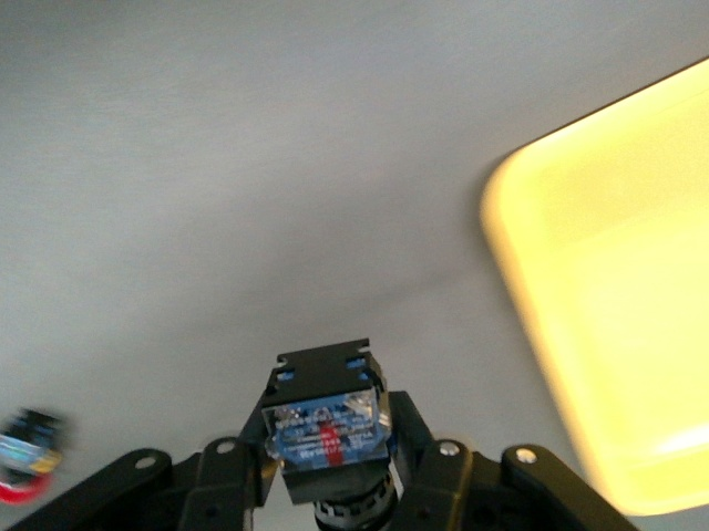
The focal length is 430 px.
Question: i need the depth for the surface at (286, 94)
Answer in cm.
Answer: It's about 25.0cm away.

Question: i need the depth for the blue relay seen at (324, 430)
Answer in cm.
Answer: It's about 12.4cm away.

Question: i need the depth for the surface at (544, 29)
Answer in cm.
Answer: It's about 22.7cm away.

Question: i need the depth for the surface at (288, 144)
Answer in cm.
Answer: It's about 26.2cm away.

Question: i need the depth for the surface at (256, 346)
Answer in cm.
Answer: It's about 33.3cm away.

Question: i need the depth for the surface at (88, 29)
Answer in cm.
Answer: It's about 24.0cm away.

